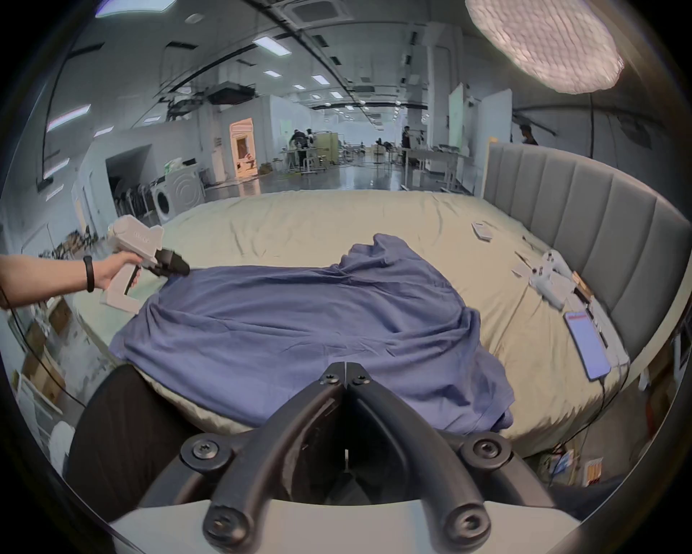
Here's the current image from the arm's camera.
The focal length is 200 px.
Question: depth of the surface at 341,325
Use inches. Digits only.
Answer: 11.6

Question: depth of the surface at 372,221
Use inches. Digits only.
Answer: 25.1

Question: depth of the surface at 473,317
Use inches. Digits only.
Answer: 10.3

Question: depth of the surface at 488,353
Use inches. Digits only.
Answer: 8.4

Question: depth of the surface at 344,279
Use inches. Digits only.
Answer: 15.0

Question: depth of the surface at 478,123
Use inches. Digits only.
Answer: 90.9

